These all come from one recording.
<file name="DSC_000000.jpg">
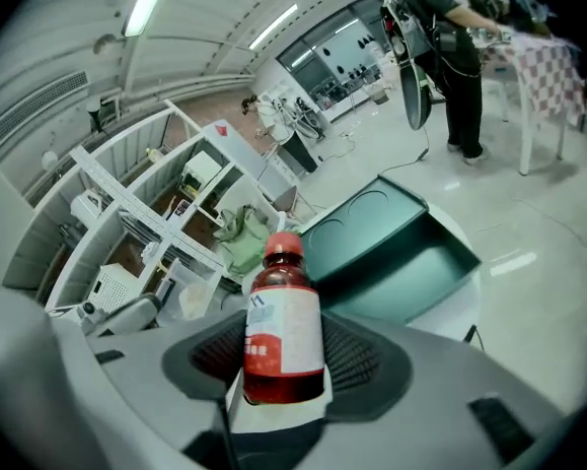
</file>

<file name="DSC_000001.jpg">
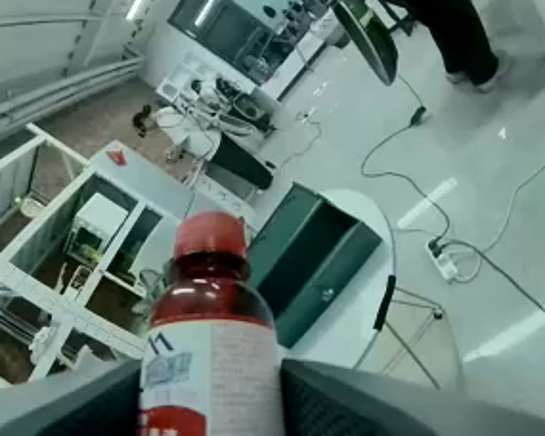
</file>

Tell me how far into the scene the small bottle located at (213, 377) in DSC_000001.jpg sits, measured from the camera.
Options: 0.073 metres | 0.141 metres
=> 0.073 metres
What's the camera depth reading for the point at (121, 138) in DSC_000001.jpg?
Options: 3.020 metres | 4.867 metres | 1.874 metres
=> 3.020 metres
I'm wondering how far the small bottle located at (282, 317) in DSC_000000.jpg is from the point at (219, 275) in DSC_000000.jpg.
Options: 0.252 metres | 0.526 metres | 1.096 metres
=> 1.096 metres
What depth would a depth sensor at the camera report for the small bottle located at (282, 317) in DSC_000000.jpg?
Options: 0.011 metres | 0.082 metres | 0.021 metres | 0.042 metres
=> 0.082 metres
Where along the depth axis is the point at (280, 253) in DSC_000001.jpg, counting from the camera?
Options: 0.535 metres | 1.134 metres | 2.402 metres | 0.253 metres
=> 0.535 metres
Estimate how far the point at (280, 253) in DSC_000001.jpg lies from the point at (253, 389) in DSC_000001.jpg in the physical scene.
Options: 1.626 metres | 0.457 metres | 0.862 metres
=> 0.457 metres
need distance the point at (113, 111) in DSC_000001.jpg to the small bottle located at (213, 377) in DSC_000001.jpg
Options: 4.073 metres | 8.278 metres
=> 4.073 metres
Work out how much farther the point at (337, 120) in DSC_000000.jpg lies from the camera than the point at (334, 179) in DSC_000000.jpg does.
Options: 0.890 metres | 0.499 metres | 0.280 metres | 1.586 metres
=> 1.586 metres
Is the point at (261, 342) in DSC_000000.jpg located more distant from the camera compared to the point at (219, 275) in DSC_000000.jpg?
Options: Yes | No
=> No
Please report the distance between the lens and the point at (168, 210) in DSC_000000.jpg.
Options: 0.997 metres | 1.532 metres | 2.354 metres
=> 0.997 metres
